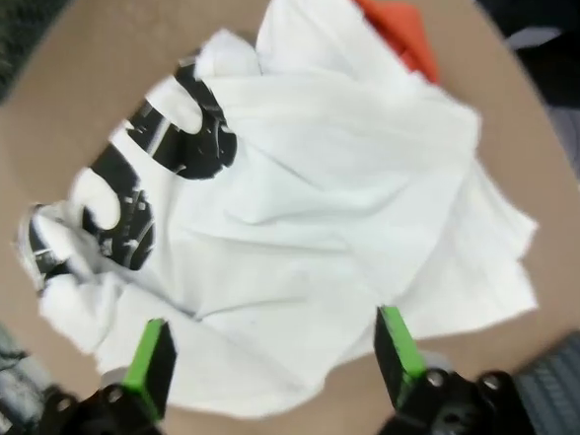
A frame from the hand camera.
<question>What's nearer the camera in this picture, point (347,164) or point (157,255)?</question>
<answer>Point (347,164).</answer>
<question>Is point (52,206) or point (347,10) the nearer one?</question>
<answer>Point (347,10).</answer>
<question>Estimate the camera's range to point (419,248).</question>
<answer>148 mm.</answer>
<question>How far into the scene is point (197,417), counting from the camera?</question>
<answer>344 mm.</answer>
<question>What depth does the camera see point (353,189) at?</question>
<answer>149 mm.</answer>
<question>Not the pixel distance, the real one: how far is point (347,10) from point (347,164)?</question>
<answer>67 mm.</answer>
